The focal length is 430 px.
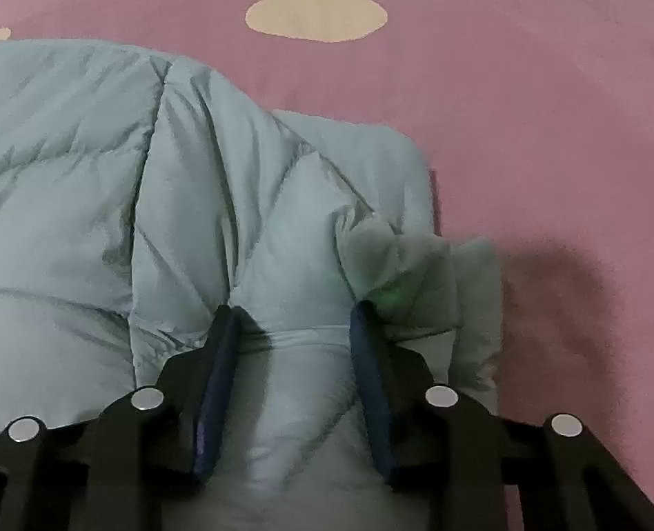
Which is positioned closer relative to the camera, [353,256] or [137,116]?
[353,256]

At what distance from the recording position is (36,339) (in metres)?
0.104

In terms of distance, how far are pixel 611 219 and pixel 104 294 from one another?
207mm

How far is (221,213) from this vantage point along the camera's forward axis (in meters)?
0.126

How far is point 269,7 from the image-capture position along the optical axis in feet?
0.950

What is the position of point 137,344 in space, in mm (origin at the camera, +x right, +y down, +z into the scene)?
(-54, 24, 112)

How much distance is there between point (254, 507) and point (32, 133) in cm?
15.4

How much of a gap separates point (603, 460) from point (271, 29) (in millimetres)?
301

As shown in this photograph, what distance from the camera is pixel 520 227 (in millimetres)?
162

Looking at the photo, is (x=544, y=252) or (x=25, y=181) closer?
(x=25, y=181)

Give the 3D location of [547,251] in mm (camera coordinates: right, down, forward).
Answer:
(90, -3, 155)

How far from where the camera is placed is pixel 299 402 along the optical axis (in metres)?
0.101

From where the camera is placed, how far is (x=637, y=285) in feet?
0.472

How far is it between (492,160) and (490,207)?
1.21 inches

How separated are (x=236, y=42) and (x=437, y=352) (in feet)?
0.805

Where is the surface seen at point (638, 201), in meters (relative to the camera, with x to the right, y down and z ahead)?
(0.159, -0.027, 0.170)

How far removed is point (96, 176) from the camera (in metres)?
0.129

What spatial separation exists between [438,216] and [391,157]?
0.032m

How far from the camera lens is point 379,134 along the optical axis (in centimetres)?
15.7

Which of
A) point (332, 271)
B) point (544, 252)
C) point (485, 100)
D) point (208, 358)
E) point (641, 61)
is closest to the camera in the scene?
point (208, 358)

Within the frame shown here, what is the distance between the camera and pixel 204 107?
0.136 meters

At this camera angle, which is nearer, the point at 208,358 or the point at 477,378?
the point at 208,358

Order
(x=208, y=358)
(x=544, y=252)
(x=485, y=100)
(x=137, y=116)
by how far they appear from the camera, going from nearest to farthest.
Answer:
(x=208, y=358) → (x=137, y=116) → (x=544, y=252) → (x=485, y=100)
